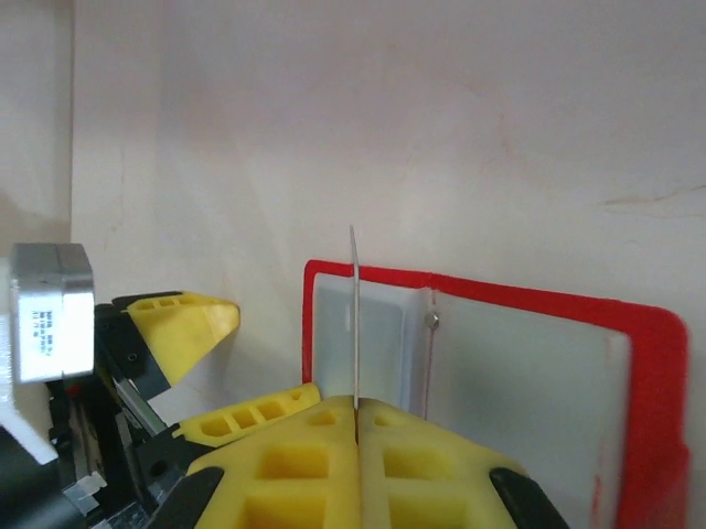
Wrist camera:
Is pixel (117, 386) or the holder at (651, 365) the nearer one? The holder at (651, 365)
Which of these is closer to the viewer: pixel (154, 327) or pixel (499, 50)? Pixel (499, 50)
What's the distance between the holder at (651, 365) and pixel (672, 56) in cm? 8.1 centimeters
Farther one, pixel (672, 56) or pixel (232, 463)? Pixel (672, 56)
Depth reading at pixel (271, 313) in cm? 24.5 centimeters
